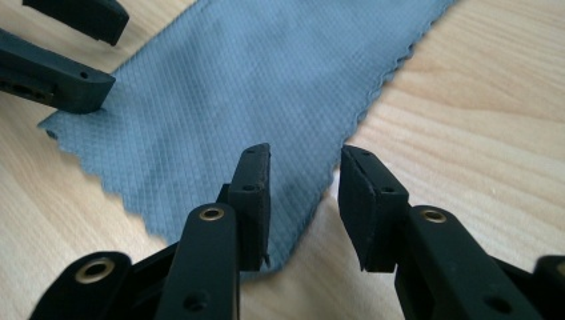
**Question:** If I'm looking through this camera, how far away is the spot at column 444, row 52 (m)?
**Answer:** around 0.155 m

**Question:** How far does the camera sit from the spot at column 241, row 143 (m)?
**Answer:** around 0.123 m

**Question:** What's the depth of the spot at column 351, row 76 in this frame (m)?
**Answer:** around 0.147 m

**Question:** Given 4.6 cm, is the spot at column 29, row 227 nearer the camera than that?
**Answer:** no

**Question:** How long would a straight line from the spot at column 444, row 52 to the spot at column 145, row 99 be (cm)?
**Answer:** around 15.8 cm

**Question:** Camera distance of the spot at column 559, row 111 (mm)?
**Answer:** around 135 mm

